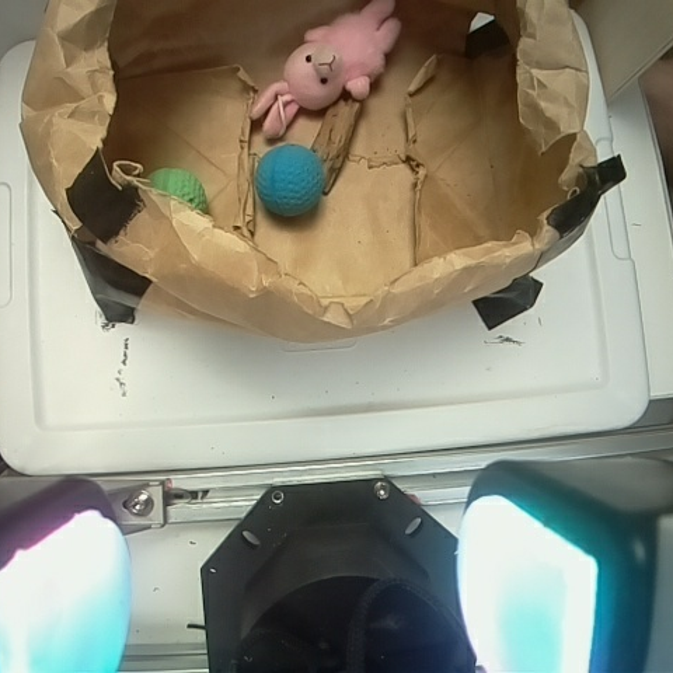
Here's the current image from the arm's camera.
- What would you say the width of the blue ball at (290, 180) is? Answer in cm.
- 3.9 cm
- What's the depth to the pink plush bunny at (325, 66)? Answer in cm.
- 25.2 cm
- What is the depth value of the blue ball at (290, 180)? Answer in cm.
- 25.0 cm
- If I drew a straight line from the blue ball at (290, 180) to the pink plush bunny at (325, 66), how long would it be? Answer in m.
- 0.069 m
